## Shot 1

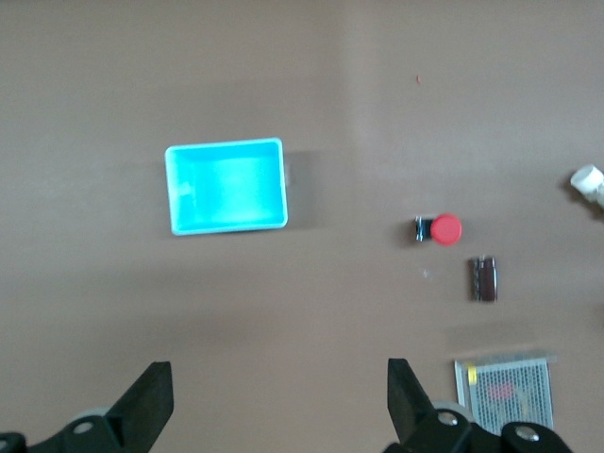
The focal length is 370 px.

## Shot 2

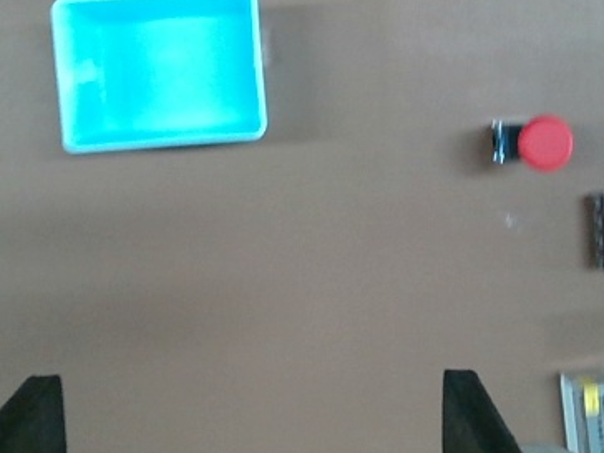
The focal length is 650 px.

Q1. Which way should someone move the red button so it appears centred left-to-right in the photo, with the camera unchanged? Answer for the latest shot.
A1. Left

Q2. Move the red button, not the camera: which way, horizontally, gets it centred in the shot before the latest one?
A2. Left

